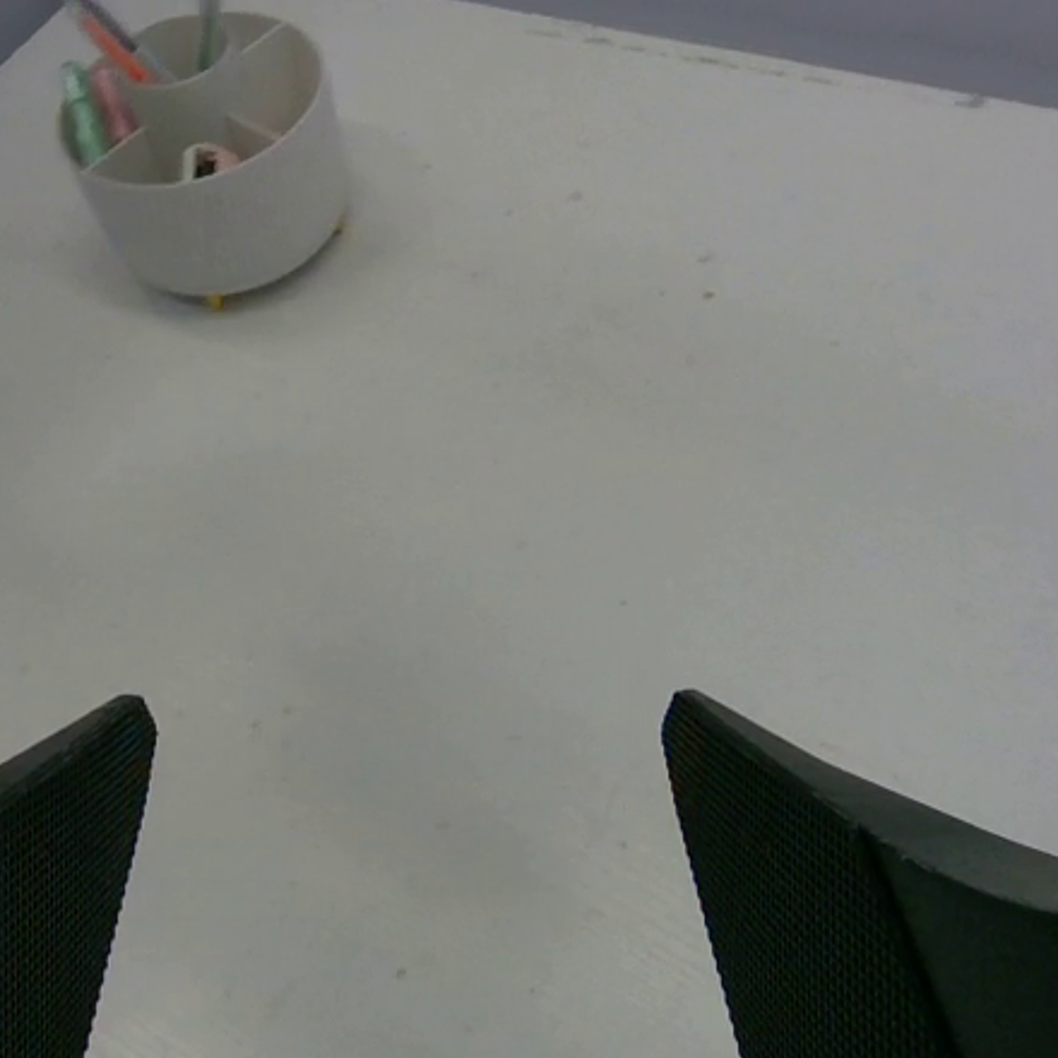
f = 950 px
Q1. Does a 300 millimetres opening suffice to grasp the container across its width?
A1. Yes

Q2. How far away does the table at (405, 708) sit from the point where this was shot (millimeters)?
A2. Maybe 414 millimetres.

